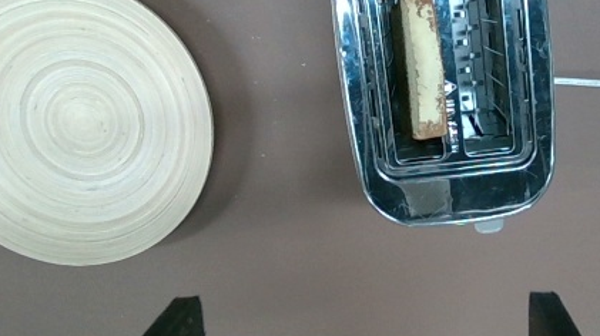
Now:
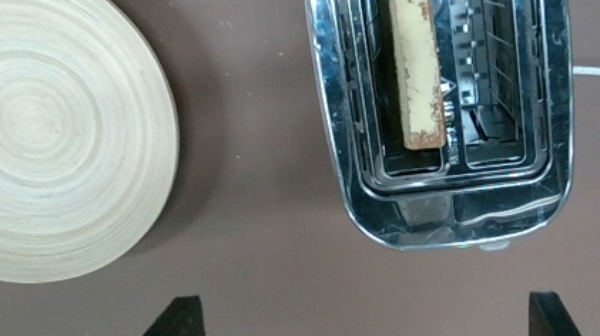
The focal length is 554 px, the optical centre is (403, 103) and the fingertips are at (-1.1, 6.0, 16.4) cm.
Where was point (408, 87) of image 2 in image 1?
[418, 85]
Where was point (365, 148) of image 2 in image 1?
[380, 139]
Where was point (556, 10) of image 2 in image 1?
[539, 25]
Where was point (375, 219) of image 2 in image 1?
[388, 199]
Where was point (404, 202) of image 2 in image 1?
[412, 185]
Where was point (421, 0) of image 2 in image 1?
[429, 15]
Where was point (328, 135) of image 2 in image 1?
[349, 127]
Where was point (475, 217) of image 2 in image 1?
[472, 198]
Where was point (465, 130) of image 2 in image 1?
[464, 129]
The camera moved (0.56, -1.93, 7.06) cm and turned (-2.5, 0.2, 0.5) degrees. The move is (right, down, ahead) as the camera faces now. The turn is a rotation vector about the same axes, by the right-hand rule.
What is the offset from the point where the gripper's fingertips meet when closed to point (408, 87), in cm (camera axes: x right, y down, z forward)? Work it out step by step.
In image 1: (418, 85)
Lens distortion: small
With the camera's turn undone = (418, 85) rotated by (2.5, -0.2, -0.5) degrees = (416, 61)
Shift in y = 61 − 87 = -26 px
Pixels from centre = 61 − 103 = -42 px
Depth = (focal length × move down − pixels from centre × move ahead) / shift = (554 × (-1.93) − (-42) × 7.06) / (-26) = (-1069.22 − (-296.52)) / (-26) = -772.7 / (-26) = 29.7 cm
Right of the camera = (x − centre x) × depth / focal length = (408 − 403) × 29.7 / 554 = 0.3 cm
Down from the camera = (y − centre y) × depth / focal length = (87 − 103) × 29.7 / 554 = -0.9 cm
From the fingertips = (right, down, depth) − fingertips = (0.3, -0.9, 29.7) − (-1.1, 6.0, 16.4) = (1.4, -6.9, 13.3) cm
Between the fingers? no
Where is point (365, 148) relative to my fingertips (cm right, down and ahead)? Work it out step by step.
In image 1: (380, 139)
Lens distortion: small
With the camera's turn undone = (380, 139) rotated by (2.5, -0.2, -0.5) degrees = (378, 115)
Shift in y = 115 − 148 = -33 px
Pixels from centre = 115 − 103 = 12 px
Depth = (focal length × move down − pixels from centre × move ahead) / shift = (554 × (-1.93) − 12 × 7.06) / (-33) = (-1069.22 − 84.72) / (-33) = -1153.94 / (-33) = 35.0 cm
Right of the camera = (x − centre x) × depth / focal length = (365 − 403) × 35.0 / 554 = -2.4 cm
Down from the camera = (y − centre y) × depth / focal length = (148 − 103) × 35.0 / 554 = 2.8 cm
From the fingertips = (right, down, depth) − fingertips = (-2.4, 2.8, 35.0) − (-1.1, 6.0, 16.4) = (-1.3, -3.2, 18.6) cm
Between the fingers? no
